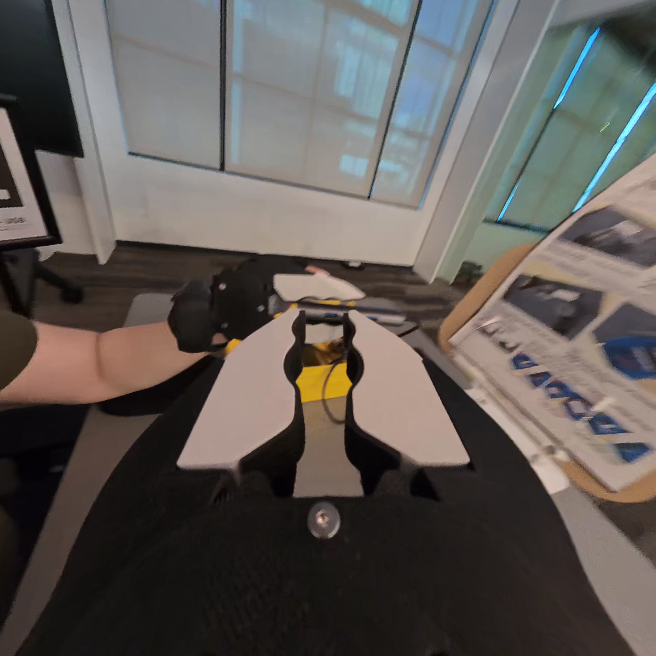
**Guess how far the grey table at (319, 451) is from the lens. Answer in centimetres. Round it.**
Close to 44 centimetres.

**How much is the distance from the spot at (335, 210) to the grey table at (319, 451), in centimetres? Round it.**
294 centimetres

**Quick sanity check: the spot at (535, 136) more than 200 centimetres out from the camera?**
Yep

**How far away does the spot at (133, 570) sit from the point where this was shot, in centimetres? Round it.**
It's 4 centimetres away.

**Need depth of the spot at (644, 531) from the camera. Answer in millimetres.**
The spot at (644, 531) sits about 1231 millimetres away.

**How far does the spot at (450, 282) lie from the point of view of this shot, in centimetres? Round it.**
Looks like 368 centimetres.

